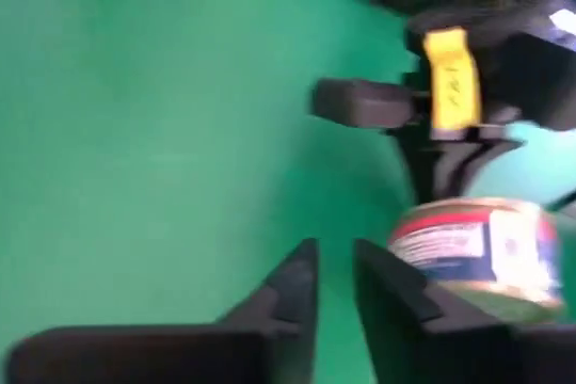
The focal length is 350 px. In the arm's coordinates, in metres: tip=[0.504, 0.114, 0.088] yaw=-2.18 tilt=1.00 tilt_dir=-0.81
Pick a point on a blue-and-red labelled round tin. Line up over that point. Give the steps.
Blue-and-red labelled round tin: pixel (479, 241)
Where the gripper would land: (275, 324)
Gap right in the picture ≈ 0.063 m
Gap up in the picture ≈ 0.016 m
Picture right, in the arm's axes = (cos(yaw), sin(yaw)) = (cos(-2.18), sin(-2.18)) = (-0.572, -0.820)
Picture up, in the arm's axes = (-sin(yaw), cos(yaw)) = (0.820, -0.572)
Move = gap right × picture right + gap up × picture up = 0.063 × (-0.572, -0.820) + 0.016 × (0.820, -0.572) = (-0.023, -0.061) m
Goal = tip + move = (0.504, 0.114) + (-0.023, -0.061) = (0.481, 0.053) m
Distance to move = √((-0.023)² + (-0.061)²) = 0.065 m
Lined up before moving (within 0.02 m)? 0.065 ≥ 0.02, so no
